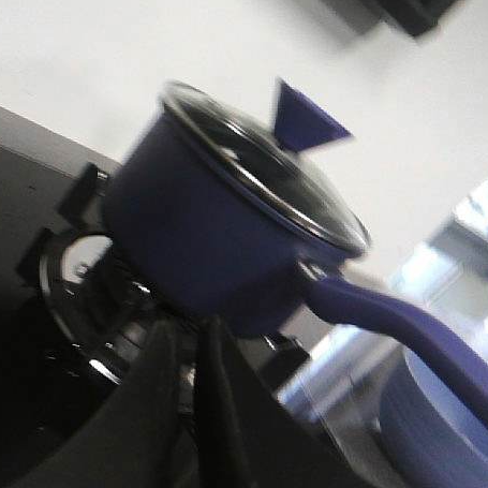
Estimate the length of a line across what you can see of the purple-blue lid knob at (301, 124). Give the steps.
Physical span ≈ 3.2 cm
Endpoints: (283, 147), (317, 105)
Span in pixels = √((317 − 283)² + (147 − 105)²) = 54 px
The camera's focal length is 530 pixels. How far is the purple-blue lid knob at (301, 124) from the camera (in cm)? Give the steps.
Depth = focal length × physical span / span in pixels = 530 × 3.2 / 54 = 31.4 cm
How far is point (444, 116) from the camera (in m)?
0.73
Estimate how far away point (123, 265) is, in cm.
32.8
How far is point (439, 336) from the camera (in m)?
0.23
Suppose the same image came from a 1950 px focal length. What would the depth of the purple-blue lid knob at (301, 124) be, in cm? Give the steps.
Depth = focal length × physical span / span in pixels = 1950 × 3.2 / 54 = 115.6 cm
